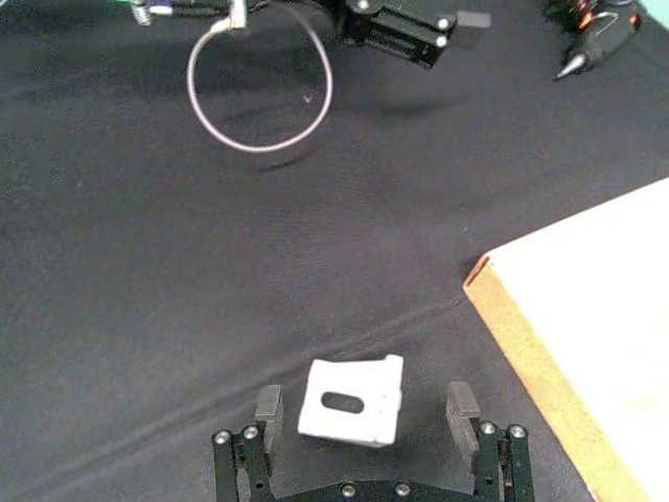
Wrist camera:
| 3D distance between pixel 56,76 and the angle iron at pixel 352,402 | 12 inches. |
| range to the angle iron at pixel 352,402 | 8 inches. |
| viewer distance to pixel 56,76 | 12 inches. |
| distance from pixel 416,450 to pixel 45,119 | 12 inches. |
| pixel 416,450 vs pixel 276,134 closest | Pixel 416,450. |
| further back: pixel 379,375 or pixel 313,241 | Pixel 313,241. |
| depth of pixel 45,119 | 11 inches. |
| dist pixel 313,241 to pixel 39,118 | 8 inches. |
